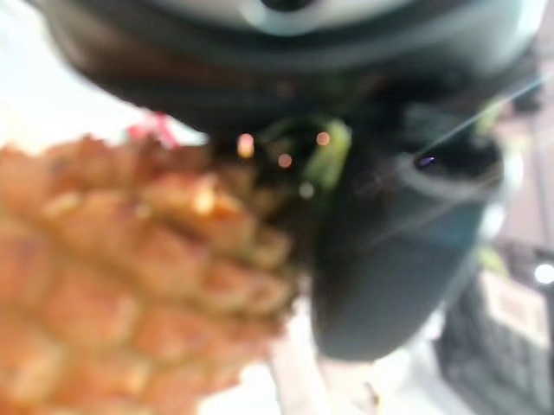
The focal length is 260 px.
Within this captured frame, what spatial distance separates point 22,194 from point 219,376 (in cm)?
7.0

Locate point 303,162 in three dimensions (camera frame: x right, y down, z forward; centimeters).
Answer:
(0.5, -1.8, 8.3)

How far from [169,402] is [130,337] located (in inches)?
0.85

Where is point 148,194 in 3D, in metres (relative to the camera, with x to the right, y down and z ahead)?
(-0.038, -0.006, 0.070)

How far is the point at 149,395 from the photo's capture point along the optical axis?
6.7 centimetres

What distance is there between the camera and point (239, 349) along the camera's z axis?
7.2cm

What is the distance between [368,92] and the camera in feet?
0.170

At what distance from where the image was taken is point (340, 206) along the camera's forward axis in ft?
0.202

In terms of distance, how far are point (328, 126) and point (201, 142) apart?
0.039 meters

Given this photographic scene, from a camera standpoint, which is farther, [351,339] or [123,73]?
[351,339]

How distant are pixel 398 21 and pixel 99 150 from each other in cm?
8.0

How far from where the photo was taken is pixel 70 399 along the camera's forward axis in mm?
65

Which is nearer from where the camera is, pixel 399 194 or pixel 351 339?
pixel 399 194

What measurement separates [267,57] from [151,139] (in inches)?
2.03

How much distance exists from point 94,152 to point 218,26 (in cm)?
5.6

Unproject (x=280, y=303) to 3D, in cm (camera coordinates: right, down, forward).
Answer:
(-0.3, 2.6, 7.8)

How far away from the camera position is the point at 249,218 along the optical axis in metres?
0.074

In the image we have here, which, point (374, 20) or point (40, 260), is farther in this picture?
point (40, 260)

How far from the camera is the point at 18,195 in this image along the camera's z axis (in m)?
0.067

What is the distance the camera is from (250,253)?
0.074 metres

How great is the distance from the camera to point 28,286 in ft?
0.199
